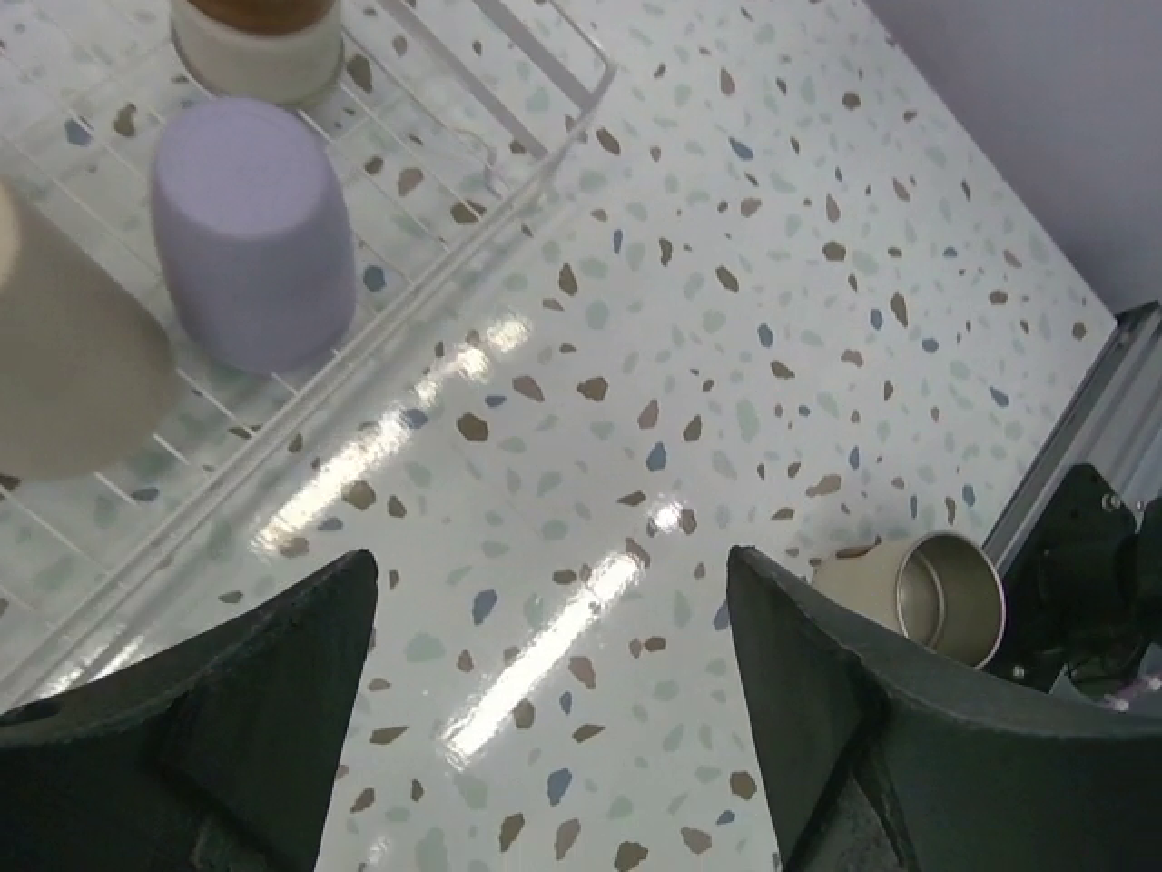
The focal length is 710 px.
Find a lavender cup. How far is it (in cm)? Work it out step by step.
Position in the image: (251, 226)
Edge pixels: (161, 257), (346, 211)
Apparent size = √((346 − 161)² + (257 − 211)²) = 191 px
Real size ≈ 6.6 cm
Depth = focal length × real size ÷ apparent size = 710 × 6.6 ÷ 191 = 24.5 cm
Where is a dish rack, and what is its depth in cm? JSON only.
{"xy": [442, 158], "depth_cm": 42.0}
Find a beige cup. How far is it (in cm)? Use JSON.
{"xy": [930, 589], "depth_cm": 43.7}
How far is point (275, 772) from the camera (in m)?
0.10
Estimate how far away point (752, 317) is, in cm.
47.7
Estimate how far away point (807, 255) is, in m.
0.51
